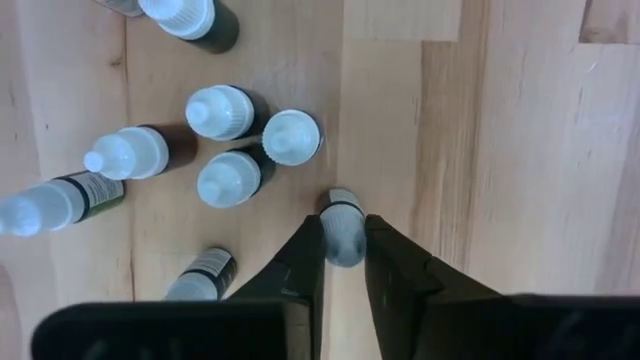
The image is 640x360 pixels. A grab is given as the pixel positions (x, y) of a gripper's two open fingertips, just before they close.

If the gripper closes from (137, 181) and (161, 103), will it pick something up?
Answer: Yes

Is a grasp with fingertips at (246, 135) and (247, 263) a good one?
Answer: No

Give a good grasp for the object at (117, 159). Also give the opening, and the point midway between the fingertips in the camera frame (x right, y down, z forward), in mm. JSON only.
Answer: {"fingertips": [[149, 59], [168, 228]], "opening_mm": 63, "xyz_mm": [-59, -11, 121]}

